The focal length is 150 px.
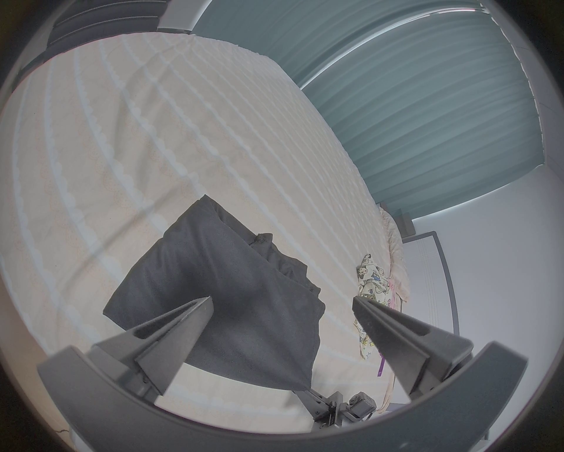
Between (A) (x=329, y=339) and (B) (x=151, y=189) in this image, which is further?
(A) (x=329, y=339)

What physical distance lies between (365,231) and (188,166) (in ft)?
2.576

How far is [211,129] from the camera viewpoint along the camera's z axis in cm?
25.6

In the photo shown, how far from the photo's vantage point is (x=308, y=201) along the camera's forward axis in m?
0.415

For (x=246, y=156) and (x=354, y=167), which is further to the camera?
(x=354, y=167)

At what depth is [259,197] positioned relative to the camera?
0.964 ft

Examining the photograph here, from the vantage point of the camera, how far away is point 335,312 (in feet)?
1.165

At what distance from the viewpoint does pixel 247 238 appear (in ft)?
0.772

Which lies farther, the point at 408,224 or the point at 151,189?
the point at 408,224

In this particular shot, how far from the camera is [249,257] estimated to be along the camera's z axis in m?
0.208

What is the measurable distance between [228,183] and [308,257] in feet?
0.757

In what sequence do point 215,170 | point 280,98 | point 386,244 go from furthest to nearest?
point 386,244
point 280,98
point 215,170

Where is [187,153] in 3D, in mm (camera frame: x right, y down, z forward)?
(-153, -118, 212)

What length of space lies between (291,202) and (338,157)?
2.077ft

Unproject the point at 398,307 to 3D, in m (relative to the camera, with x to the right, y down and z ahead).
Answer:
(0.896, 0.624, 0.897)

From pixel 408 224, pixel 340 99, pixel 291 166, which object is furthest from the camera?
pixel 408 224

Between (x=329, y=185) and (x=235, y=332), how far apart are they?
543mm

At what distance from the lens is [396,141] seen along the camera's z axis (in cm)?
104.9

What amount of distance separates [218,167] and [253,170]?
7.8 cm

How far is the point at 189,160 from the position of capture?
0.212m

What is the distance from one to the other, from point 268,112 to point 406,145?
135.8 cm

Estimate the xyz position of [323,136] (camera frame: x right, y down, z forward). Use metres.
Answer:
(0.230, -0.491, 0.750)

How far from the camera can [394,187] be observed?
1.349m
